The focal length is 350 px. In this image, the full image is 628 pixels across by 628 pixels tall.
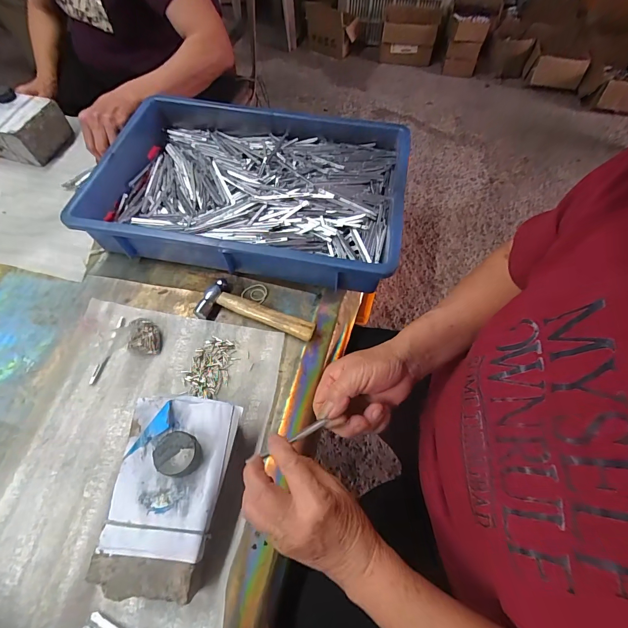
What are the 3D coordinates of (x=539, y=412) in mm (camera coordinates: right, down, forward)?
(150, 66, 230)

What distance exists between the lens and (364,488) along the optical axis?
44.9cm

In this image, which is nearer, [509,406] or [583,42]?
[509,406]

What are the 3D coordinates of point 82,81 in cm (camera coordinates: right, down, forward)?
(-50.7, -50.9, 75.9)

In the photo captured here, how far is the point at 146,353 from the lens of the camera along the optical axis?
0.430m

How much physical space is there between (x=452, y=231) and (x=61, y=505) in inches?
46.44

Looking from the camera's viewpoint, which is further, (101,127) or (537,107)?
(537,107)

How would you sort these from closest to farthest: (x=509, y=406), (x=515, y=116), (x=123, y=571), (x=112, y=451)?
(x=509, y=406)
(x=123, y=571)
(x=112, y=451)
(x=515, y=116)

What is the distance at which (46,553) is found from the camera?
31.7 cm

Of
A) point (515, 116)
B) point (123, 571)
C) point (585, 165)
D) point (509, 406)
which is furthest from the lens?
point (515, 116)

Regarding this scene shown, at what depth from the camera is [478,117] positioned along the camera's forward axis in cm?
136.4

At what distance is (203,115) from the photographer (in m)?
0.568

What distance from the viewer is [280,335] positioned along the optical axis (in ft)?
1.449

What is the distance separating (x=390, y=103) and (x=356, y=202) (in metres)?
1.225

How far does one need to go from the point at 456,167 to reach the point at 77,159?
1197mm

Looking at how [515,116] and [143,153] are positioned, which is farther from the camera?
[515,116]

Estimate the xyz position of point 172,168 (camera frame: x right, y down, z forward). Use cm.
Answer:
(-23.1, -23.8, 56.4)

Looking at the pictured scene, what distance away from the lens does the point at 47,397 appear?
15.68 inches

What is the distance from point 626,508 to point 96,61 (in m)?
1.037

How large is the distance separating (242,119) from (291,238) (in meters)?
0.250

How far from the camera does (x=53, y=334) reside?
44.3 centimetres

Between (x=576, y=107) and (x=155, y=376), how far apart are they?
5.706ft

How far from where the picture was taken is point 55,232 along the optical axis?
0.498 metres
